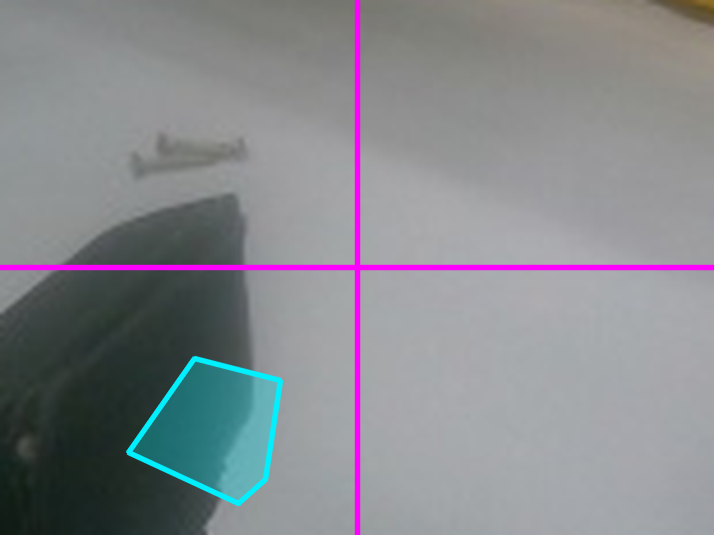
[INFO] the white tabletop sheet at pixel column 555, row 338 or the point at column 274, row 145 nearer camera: The white tabletop sheet at pixel column 555, row 338
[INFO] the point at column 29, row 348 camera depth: 0.07 m
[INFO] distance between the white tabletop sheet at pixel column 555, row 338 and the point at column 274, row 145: 0.12 m
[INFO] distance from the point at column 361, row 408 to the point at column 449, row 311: 0.04 m
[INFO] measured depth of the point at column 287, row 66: 0.36 m
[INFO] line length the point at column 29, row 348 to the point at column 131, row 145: 0.27 m
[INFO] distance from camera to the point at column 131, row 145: 0.33 m
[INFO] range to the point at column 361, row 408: 0.23 m
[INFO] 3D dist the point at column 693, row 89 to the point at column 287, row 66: 0.14 m
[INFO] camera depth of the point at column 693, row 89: 0.31 m
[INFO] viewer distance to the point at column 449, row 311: 0.25 m
